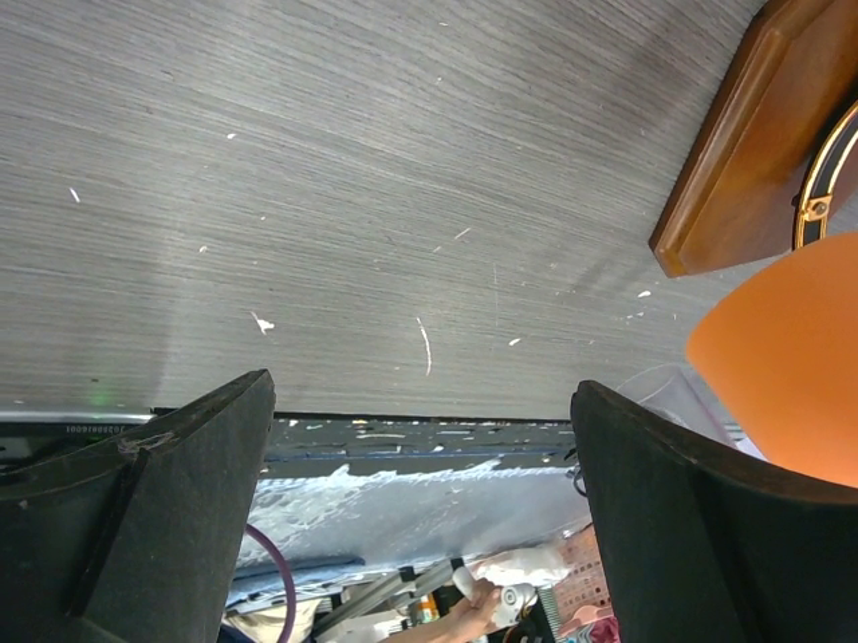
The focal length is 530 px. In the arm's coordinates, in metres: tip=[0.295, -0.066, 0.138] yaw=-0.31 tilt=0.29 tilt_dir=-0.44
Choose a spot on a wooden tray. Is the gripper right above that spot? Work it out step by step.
Wooden tray: pixel (787, 87)
Spot straight below the gripper: (339, 134)
Error right in the picture ≈ 0.214 m
Error up in the picture ≈ 0.000 m
Picture right, in the arm's axes = (cos(yaw), sin(yaw)) = (cos(-0.31), sin(-0.31)) = (0.952, -0.305)
Picture up, in the arm's axes = (-sin(yaw), cos(yaw)) = (0.305, 0.952)
Move = error right × picture right + error up × picture up = 0.214 × (0.952, -0.305) + 0.000 × (0.305, 0.952) = (0.204, -0.065) m
Target = tip + move = (0.295, -0.066) + (0.204, -0.065) = (0.499, -0.131) m
Length of the move = √(0.204² + (-0.065)²) = 0.214 m
Lined up (within 0.02 m)? 0.214 ≥ 0.02, so no
